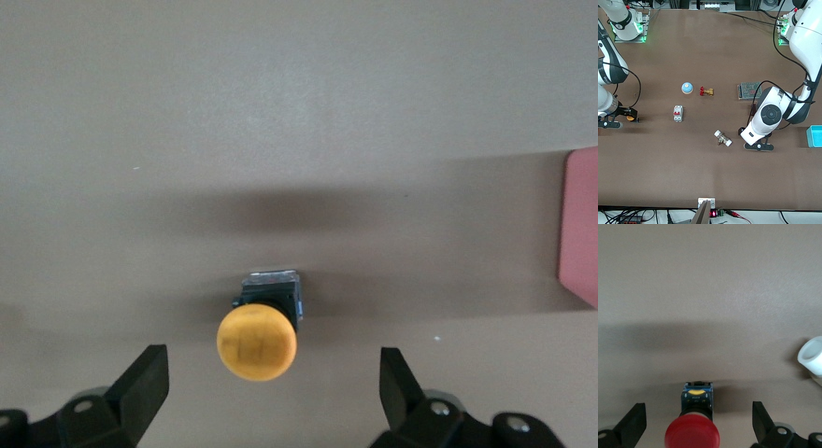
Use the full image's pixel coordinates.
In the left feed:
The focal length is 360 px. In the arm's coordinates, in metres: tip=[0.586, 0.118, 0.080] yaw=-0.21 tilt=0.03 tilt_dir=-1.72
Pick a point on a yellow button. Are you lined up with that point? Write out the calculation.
Yellow button: pixel (257, 342)
Going straight down, the gripper lands at: (277, 351)
Offset right in the image: about -0.009 m
Offset up in the image: about 0.005 m
Image right, in the arm's axes = (cos(yaw), sin(yaw)) = (cos(-0.21), sin(-0.21)) = (0.978, -0.208)
Image up, in the arm's axes = (-sin(yaw), cos(yaw)) = (0.208, 0.978)
Move = offset right * image right + offset up * image up = -0.009 * (0.978, -0.208) + 0.005 * (0.208, 0.978) = (-0.008, 0.007) m
New position = tip + move = (0.586, 0.118) + (-0.008, 0.007) = (0.578, 0.125) m
Distance to move = sqrt((-0.008)^2 + 0.007^2) = 0.011 m
Lined up (within 0.02 m)? 0.011 < 0.02, so yes
